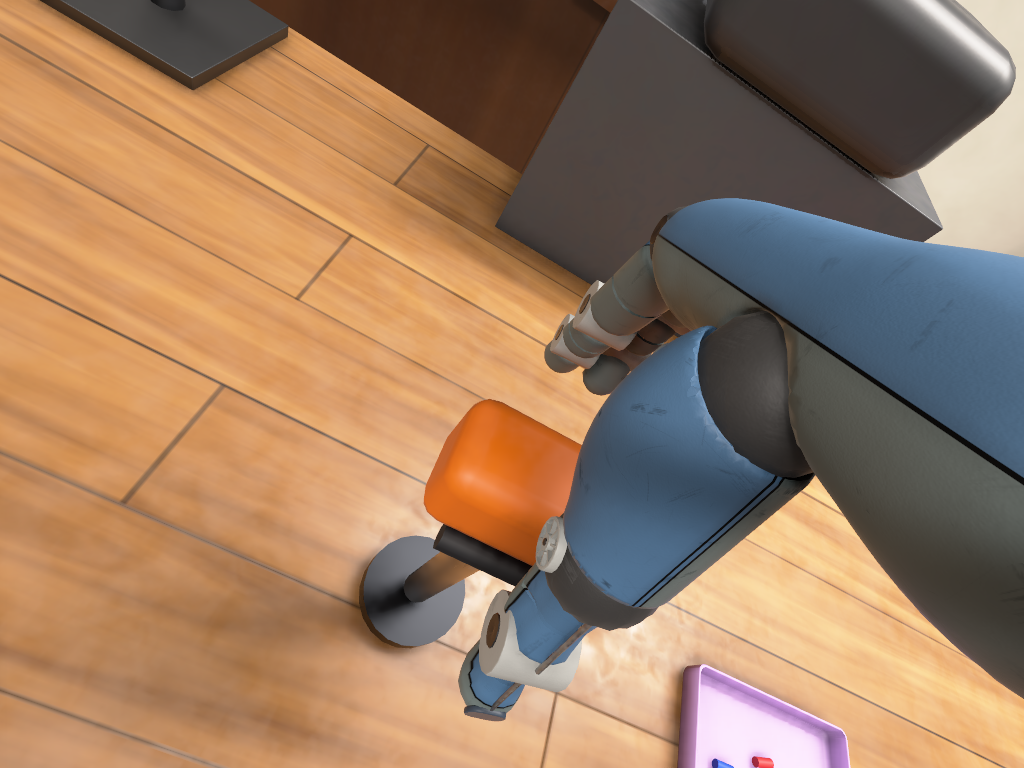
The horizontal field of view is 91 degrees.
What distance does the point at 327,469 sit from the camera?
1.733 feet

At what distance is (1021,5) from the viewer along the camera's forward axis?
2063mm

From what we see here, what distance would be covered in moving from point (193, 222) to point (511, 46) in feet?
4.466

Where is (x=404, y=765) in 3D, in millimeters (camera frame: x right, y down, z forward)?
(-92, 326, 433)

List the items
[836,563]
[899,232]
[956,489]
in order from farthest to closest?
[836,563], [899,232], [956,489]

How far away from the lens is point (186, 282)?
563 mm

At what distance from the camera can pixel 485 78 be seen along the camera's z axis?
167.8 cm

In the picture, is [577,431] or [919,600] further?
[577,431]

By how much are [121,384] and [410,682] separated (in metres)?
0.392

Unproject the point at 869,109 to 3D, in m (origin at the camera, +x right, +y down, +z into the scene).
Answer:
(0.391, -0.300, 0.554)

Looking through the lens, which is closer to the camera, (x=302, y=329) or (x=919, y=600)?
(x=919, y=600)

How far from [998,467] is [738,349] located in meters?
0.050

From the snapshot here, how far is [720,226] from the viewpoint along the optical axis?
0.144 m

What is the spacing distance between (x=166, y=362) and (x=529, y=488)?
1.483 feet

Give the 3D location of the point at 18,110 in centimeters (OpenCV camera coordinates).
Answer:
(-56.3, -31.2, 57.9)

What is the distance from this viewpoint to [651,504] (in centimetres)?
12.1

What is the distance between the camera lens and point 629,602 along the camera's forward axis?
138mm

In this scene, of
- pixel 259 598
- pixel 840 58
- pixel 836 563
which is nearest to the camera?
pixel 259 598

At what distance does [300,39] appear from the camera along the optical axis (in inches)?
34.05

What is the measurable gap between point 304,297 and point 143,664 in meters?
0.395

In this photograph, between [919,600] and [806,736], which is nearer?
[919,600]

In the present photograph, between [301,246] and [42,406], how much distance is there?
1.045 ft

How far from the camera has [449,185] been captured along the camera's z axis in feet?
2.763
